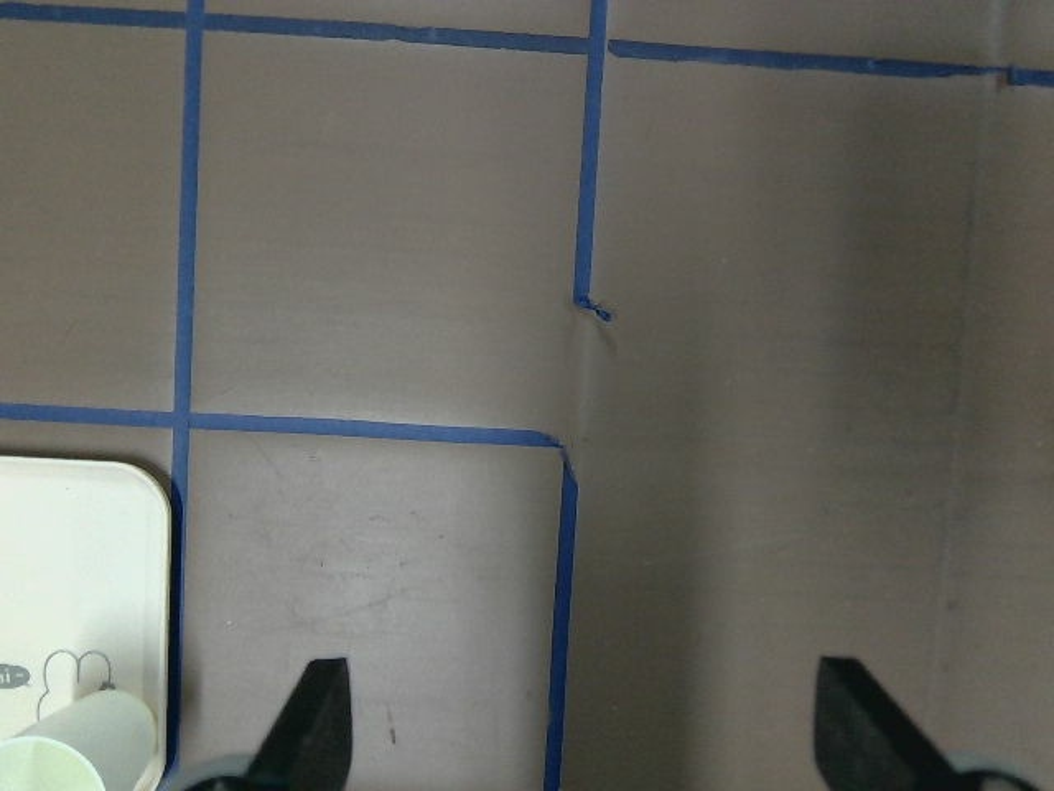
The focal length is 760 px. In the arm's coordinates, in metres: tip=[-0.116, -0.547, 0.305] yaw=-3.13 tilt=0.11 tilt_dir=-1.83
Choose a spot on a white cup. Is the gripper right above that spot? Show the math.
White cup: pixel (96, 745)
Going straight down, the gripper lands at: (541, 488)
Gap right in the picture ≈ -0.244 m
Gap up in the picture ≈ -0.127 m
Picture right, in the arm's axes = (cos(yaw), sin(yaw)) = (cos(-3.13), sin(-3.13)) = (-1.000, -0.012)
Picture up, in the arm's axes = (-sin(yaw), cos(yaw)) = (0.012, -1.000)
Move = gap right × picture right + gap up × picture up = -0.244 × (-1.000, -0.012) + (-0.127) × (0.012, -1.000) = (0.242, 0.130) m
Target = tip + move = (-0.116, -0.547) + (0.242, 0.130) = (0.126, -0.417) m
Length of the move = √(0.242² + 0.130²) = 0.275 m
Lined up (within 0.02 m)? 0.275 ≥ 0.02, so no
